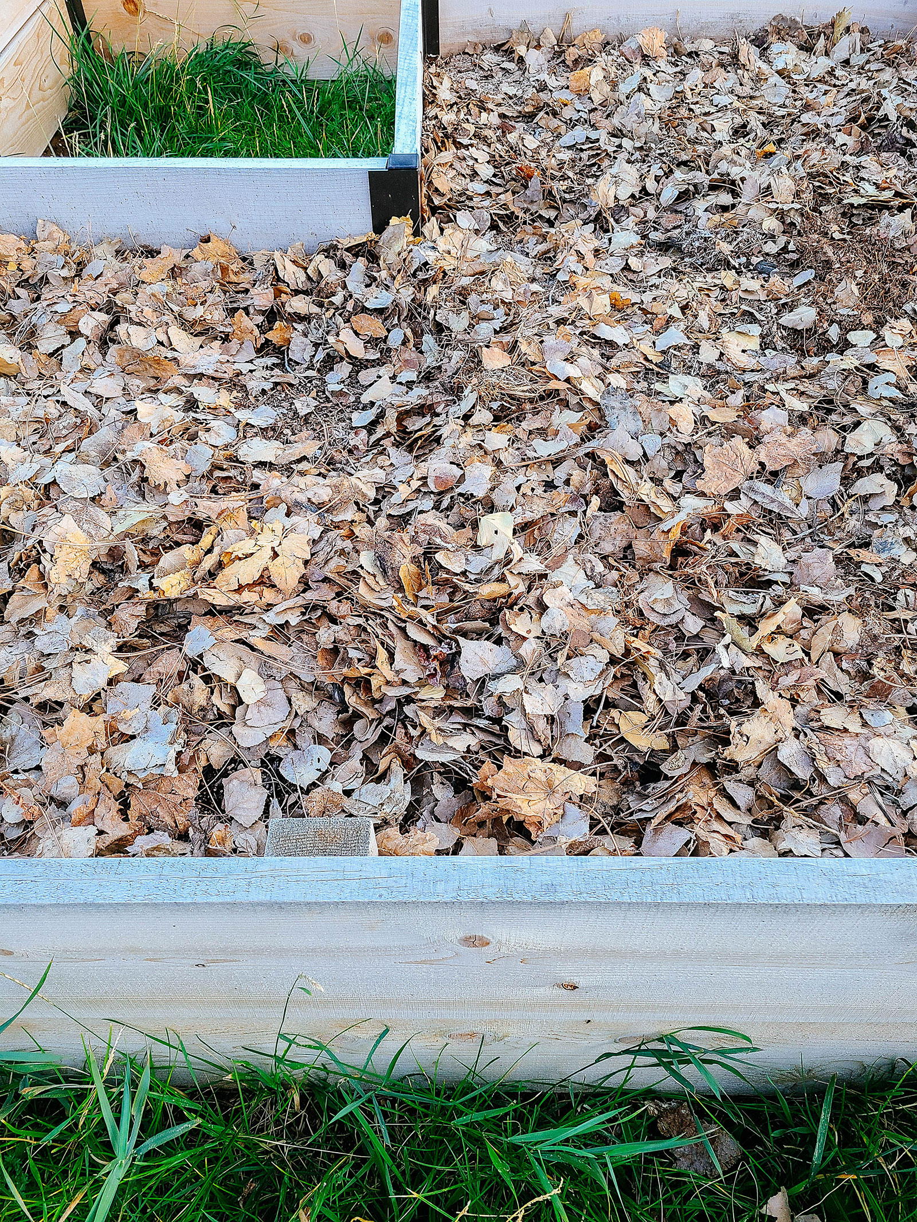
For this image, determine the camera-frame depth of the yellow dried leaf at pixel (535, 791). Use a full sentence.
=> From the lens, the yellow dried leaf at pixel (535, 791) is about 791 millimeters away.
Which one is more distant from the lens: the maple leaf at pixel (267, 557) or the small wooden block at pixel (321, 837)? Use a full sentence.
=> Comparing the maple leaf at pixel (267, 557) with the small wooden block at pixel (321, 837), the object at greater depth is the maple leaf.
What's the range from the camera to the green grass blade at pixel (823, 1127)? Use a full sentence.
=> From where the picture was taken, the green grass blade at pixel (823, 1127) is about 709 millimeters away.
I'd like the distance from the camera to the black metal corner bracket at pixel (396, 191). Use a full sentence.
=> From the look of it, the black metal corner bracket at pixel (396, 191) is 1202 millimeters from the camera.
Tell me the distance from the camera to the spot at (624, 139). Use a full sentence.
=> The distance between the lens and the spot at (624, 139) is 1455 millimeters.
